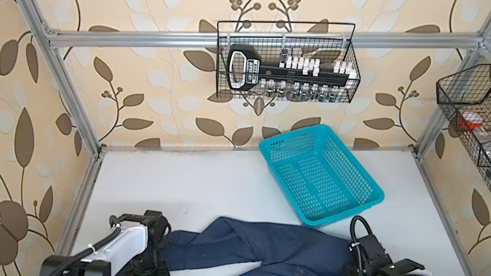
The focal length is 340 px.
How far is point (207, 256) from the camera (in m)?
0.964
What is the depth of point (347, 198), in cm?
109.1
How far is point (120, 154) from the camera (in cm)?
122.5
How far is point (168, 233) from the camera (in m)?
0.814
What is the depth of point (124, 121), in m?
1.183
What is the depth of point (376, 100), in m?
1.112
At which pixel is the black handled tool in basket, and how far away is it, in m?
(244, 62), 0.842 m
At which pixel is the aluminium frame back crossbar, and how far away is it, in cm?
(54, 41), 93.1 cm
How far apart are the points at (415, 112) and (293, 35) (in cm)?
51.9
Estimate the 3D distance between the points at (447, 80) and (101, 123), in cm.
104.9
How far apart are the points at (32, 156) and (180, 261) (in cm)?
49.0
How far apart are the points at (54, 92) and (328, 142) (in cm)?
87.8
